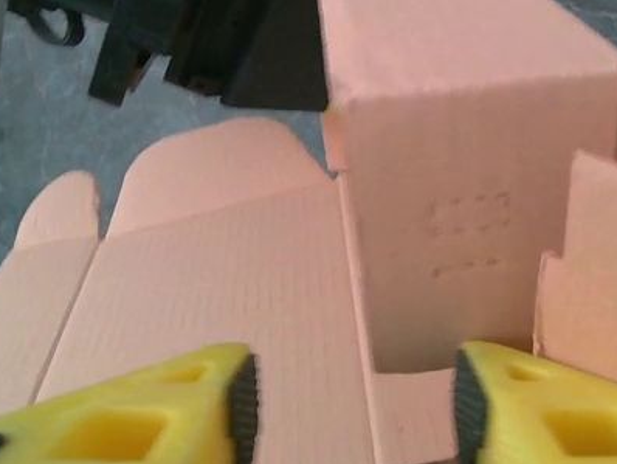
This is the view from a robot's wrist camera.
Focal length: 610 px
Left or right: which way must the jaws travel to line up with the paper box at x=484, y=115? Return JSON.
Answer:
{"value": "right"}
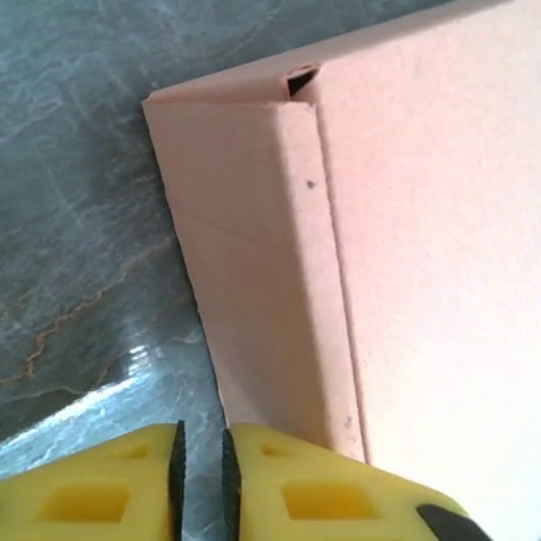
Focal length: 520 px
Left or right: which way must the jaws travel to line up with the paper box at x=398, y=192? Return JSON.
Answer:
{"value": "right"}
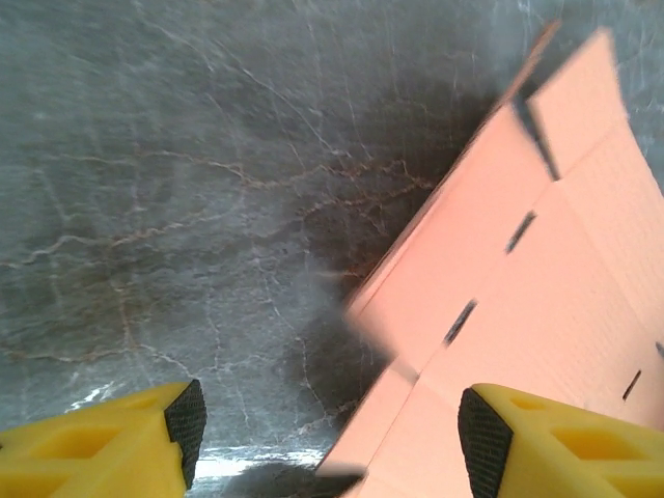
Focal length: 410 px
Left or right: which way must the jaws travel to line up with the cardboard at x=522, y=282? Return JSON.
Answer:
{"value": "right"}
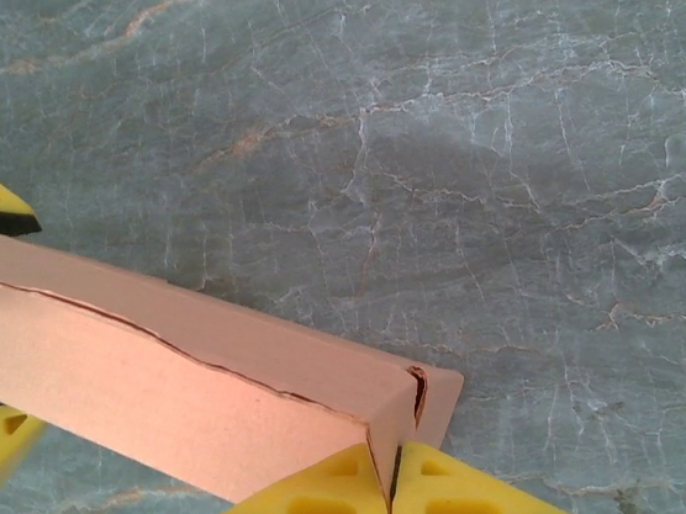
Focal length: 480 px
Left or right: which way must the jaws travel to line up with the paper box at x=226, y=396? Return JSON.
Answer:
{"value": "left"}
